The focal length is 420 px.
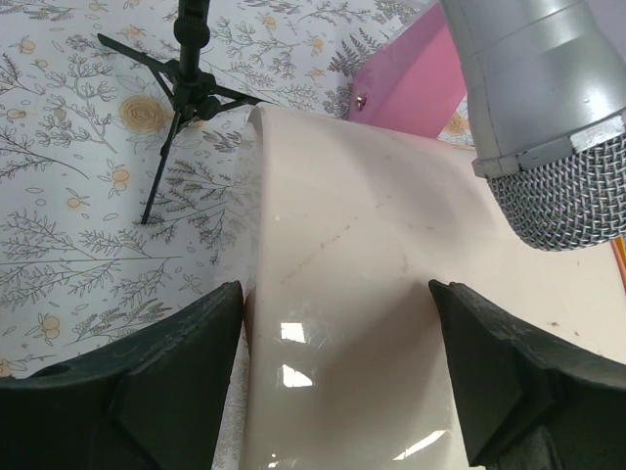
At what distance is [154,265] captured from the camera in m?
0.365

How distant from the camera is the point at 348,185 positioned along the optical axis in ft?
0.504

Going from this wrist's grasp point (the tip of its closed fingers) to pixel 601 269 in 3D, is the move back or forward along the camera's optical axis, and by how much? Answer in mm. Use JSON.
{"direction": "forward", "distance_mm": 27}

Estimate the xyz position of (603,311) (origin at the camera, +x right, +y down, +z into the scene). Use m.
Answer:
(0.124, 0.033, 0.168)

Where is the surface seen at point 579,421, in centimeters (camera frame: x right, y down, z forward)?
(4.0, 2.8, 5.9)

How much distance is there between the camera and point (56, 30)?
15.97 inches

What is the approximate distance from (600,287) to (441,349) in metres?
0.088

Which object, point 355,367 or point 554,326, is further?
point 554,326

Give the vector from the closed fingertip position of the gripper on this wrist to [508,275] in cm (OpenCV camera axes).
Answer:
(6.5, -0.4, 1.0)

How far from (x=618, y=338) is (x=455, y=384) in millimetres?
93

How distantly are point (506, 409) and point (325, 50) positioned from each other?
0.489 m

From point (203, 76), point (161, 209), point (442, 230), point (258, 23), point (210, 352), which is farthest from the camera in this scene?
point (258, 23)

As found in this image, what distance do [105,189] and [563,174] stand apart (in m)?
0.362

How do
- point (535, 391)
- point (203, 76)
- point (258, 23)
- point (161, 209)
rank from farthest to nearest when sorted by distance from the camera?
1. point (258, 23)
2. point (161, 209)
3. point (203, 76)
4. point (535, 391)

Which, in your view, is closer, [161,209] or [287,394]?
[287,394]

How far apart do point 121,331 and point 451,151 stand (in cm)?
28.6

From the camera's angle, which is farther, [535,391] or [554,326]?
[554,326]

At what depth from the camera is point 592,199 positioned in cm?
10.6

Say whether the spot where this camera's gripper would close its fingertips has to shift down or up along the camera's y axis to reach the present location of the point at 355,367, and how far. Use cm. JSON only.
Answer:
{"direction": "down", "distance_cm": 2.1}

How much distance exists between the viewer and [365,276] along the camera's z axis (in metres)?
0.139

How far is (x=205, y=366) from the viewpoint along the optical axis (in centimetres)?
10.0

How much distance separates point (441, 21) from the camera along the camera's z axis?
0.345m

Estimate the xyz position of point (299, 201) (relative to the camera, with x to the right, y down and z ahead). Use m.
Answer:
(-0.004, -0.011, 0.144)

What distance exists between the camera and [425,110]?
406 mm

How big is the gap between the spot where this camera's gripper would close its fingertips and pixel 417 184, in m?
0.053

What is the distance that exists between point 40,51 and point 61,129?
0.079 meters

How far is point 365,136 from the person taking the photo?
0.175m
